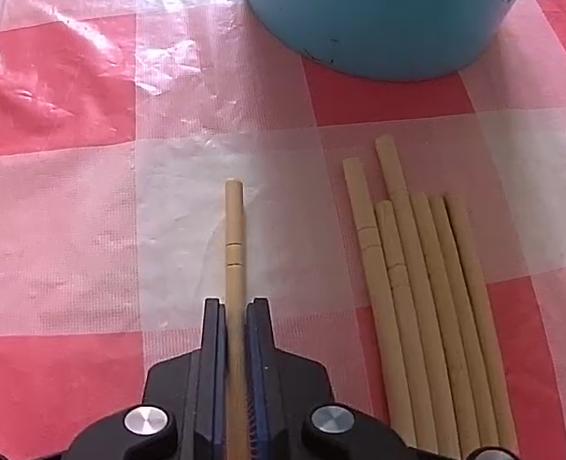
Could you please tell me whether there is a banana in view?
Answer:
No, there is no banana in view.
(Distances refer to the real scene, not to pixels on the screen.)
Now find how far pixel (350, 256) is from pixel (297, 299). No need to be exact.
Answer:
2 cm
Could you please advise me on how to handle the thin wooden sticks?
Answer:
Please grip them gently, as squeezing or bending them too hard could snap them.
depth of the single pale wooden chopstick at (233, 234)
No need to be exact.
Answer:
14 cm
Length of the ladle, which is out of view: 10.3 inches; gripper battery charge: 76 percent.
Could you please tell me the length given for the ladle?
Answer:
The ladle's length is given as 10.3 inches.
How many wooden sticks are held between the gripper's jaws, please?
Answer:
Just one.
